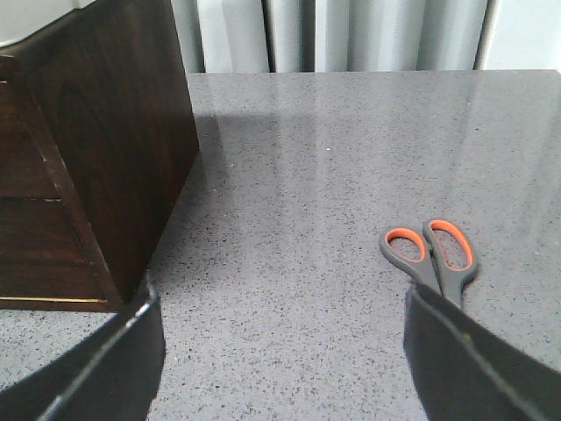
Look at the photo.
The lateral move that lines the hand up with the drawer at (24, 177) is 6.1 inches to the left.
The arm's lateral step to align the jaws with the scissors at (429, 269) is 4.7 inches to the right.
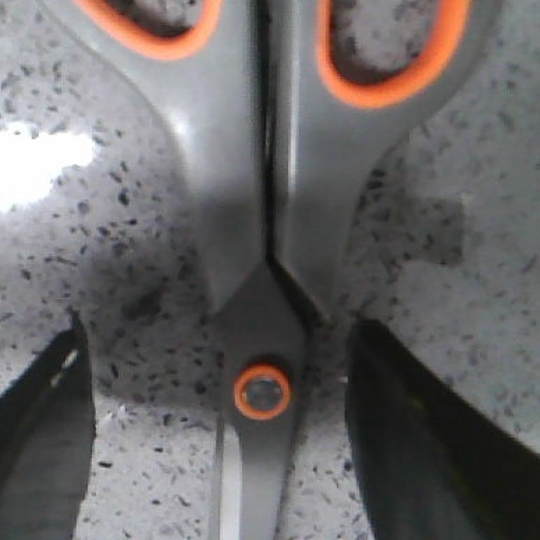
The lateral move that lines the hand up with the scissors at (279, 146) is 0.4 inches to the right.
